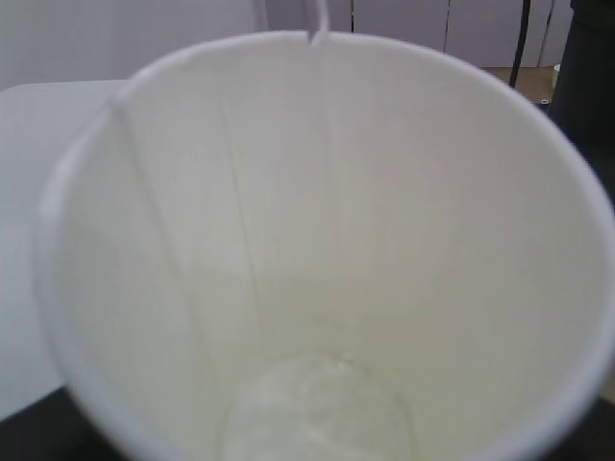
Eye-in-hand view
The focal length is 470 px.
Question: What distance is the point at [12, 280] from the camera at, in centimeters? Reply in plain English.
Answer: The point at [12, 280] appears at a camera distance of 35.8 centimeters.

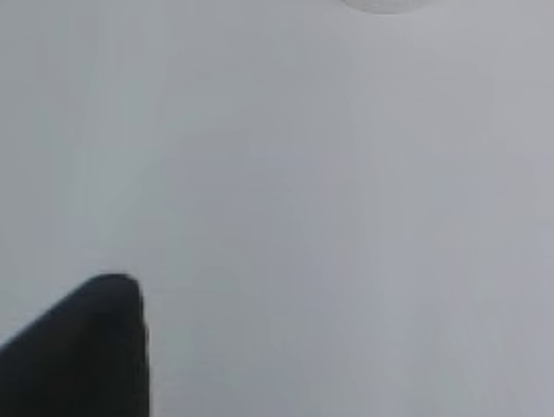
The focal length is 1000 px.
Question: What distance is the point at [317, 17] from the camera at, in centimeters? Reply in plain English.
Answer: The point at [317, 17] appears at a camera distance of 45.9 centimeters.

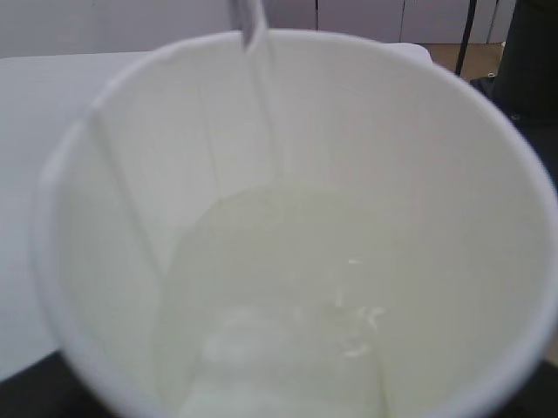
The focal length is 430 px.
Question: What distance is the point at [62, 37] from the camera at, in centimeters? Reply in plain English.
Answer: The point at [62, 37] appears at a camera distance of 73.1 centimeters.

